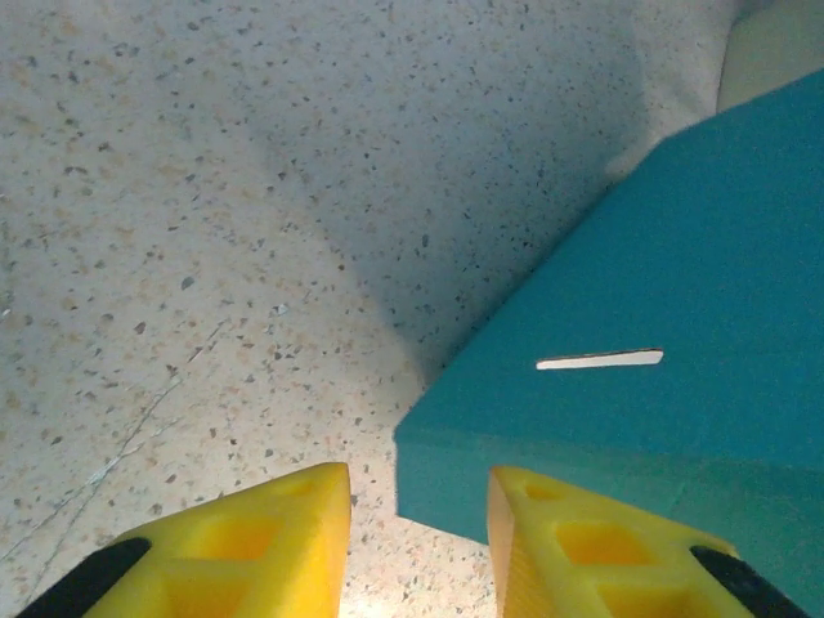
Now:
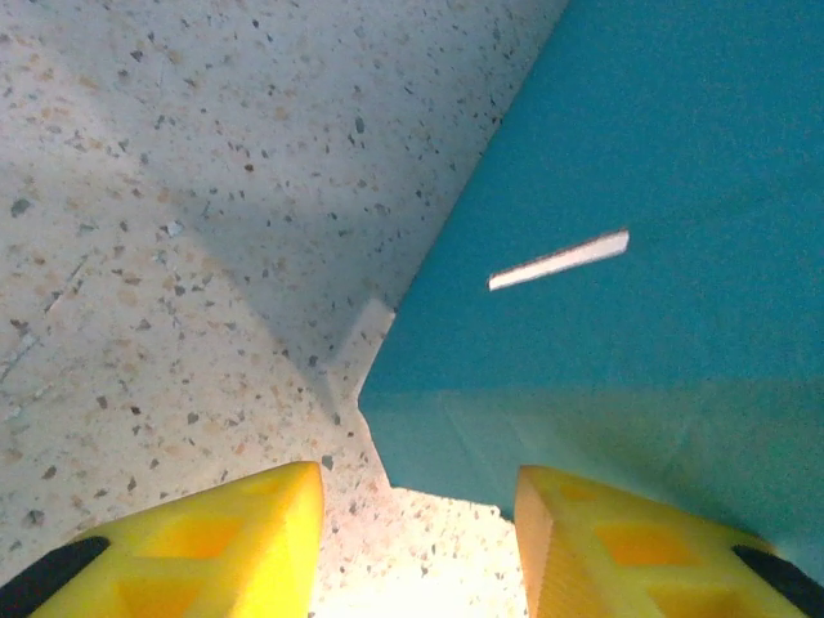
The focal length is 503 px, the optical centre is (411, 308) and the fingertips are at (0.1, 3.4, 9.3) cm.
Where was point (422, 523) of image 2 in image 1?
[411, 558]
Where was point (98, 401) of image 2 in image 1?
[210, 431]
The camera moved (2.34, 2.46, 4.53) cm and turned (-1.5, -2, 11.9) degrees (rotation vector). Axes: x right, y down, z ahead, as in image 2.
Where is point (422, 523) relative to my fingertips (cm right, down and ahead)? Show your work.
Match in image 1: (411, 558)
Lens distortion: small
With the camera's turn undone = (411, 558) rotated by (1.5, 2, -11.9) degrees = (478, 535)
Shift in x = 478 - 422 = 56 px
Pixels from centre = 478 - 411 = 67 px
Depth = (focal length * move right - pixels from centre * move ahead) / shift = (503 * 2.34 - 67 * 4.53) / 56 = (1177.02 - 303.51) / 56 = 873.51 / 56 = 15.6 cm
Right of the camera = (x - centre x) * depth / focal length = (422 - 411) * 15.6 / 503 = 0.3 cm
Down from the camera = (y - centre y) * depth / focal length = (523 - 308) * 15.6 / 503 = 6.7 cm
From the fingertips = (right, down, depth) - fingertips = (0.3, 6.7, 15.6) - (0.1, 3.4, 9.3) = (0.2, 3.3, 6.3) cm
Between the fingers? no
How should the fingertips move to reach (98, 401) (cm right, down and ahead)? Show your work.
Match in image 1: (210, 431)
Lens distortion: small
With the camera's turn undone = (210, 431) rotated by (1.5, 2, -11.9) degrees = (259, 452)
Shift in x = 259 - 98 = 161 px
Pixels from centre = 259 - 411 = -152 px
Depth = (focal length * move right - pixels from centre * move ahead) / shift = (503 * 2.34 - (-152) * 4.53) / 161 = (1177.02 - (-688.56)) / 161 = 1865.58 / 161 = 11.6 cm
Right of the camera = (x - centre x) * depth / focal length = (98 - 411) * 11.6 / 503 = -7.2 cm
Down from the camera = (y - centre y) * depth / focal length = (401 - 308) * 11.6 / 503 = 2.1 cm
From the fingertips = (right, down, depth) - fingertips = (-7.2, 2.1, 11.6) - (0.1, 3.4, 9.3) = (-7.3, -1.3, 2.3) cm
Between the fingers? no
